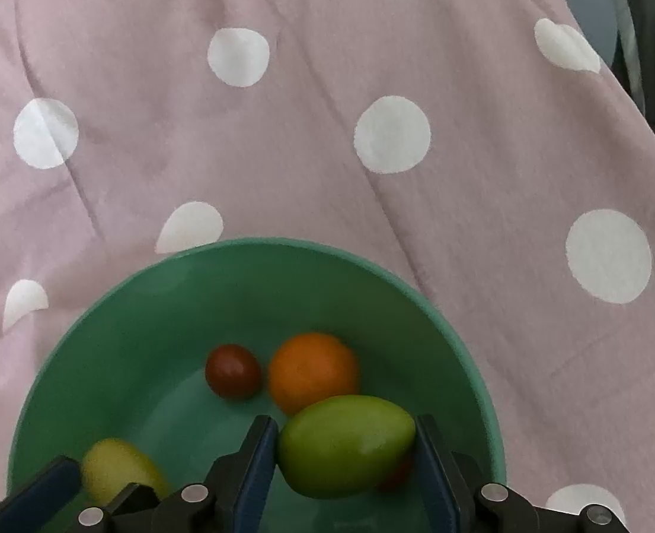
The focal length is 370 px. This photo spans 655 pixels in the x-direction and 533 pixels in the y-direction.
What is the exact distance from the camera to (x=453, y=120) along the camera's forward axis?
265 mm

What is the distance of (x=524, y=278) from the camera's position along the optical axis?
22.7 cm

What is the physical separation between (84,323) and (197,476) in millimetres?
102

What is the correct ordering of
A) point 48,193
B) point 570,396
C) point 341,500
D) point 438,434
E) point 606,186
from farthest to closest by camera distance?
point 48,193
point 606,186
point 570,396
point 341,500
point 438,434

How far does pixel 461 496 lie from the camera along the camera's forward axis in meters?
0.07

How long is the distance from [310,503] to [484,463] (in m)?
0.10

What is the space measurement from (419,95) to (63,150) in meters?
0.31

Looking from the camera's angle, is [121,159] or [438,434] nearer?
[438,434]

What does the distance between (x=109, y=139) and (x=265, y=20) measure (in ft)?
0.61

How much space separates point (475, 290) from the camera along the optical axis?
23.9 cm

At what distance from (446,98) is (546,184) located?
0.342 feet

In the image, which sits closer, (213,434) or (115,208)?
(213,434)

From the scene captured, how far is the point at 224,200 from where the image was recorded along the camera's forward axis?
1.065 feet

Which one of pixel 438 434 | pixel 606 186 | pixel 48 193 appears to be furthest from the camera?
pixel 48 193

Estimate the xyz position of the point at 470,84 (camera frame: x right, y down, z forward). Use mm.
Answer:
(112, -153, 257)

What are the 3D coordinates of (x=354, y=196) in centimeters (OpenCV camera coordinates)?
(2.2, -5.8, 29.7)

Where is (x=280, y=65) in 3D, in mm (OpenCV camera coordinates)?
(-47, -197, 317)

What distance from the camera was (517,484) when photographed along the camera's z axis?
16.4 cm

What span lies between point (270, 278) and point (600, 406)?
0.701ft

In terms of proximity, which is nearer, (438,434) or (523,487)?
(438,434)

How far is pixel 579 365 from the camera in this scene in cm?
18.9

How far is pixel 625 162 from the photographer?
0.20m

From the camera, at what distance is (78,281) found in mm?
300
